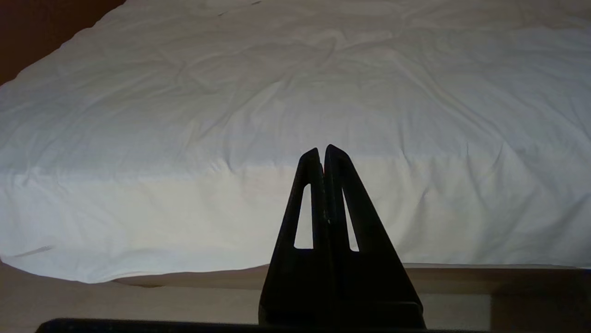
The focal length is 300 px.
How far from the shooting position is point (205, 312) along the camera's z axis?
786 mm

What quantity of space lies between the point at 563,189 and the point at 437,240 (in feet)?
0.509

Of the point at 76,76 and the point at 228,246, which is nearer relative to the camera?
the point at 228,246

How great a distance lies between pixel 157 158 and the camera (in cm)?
42.8

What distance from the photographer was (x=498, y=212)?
38.0cm

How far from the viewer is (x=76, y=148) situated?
464 mm

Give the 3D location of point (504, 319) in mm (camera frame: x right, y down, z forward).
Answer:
(456, 324, 649)

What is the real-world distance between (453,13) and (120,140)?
0.636 metres

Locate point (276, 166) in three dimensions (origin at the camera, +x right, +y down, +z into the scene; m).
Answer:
(-0.024, -0.006, 0.396)

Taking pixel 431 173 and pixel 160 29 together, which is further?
pixel 160 29

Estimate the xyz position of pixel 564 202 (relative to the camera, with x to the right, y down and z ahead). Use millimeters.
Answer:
(325, 39, 359)

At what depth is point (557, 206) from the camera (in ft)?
1.191

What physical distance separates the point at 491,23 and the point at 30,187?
813mm

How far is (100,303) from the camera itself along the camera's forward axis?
0.862 metres

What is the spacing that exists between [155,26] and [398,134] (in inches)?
29.59

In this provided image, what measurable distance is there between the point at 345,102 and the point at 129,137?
1.066 ft

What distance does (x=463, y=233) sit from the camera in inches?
15.94

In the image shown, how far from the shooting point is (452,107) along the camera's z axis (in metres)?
0.384

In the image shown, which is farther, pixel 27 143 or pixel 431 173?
pixel 27 143

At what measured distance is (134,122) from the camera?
46.9 centimetres

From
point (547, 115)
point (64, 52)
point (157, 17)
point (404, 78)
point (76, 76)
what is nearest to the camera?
point (547, 115)

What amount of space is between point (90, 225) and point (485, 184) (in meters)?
0.603

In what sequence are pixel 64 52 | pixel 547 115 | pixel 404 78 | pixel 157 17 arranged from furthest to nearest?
pixel 157 17
pixel 64 52
pixel 404 78
pixel 547 115
